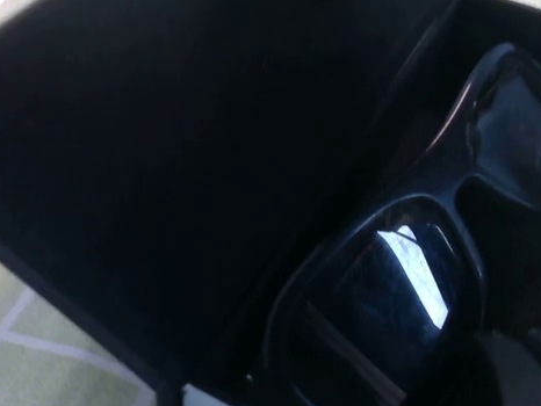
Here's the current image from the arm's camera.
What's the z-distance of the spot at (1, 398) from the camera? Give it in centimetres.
Roughly 15.2 cm
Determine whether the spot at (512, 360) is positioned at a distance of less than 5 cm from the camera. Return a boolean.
False
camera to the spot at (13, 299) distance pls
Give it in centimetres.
Roughly 17.1 cm
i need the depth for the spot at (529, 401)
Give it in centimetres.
Roughly 9.5 cm
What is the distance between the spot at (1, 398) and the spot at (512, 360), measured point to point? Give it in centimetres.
Roughly 10.8 cm
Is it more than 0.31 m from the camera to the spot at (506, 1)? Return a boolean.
False
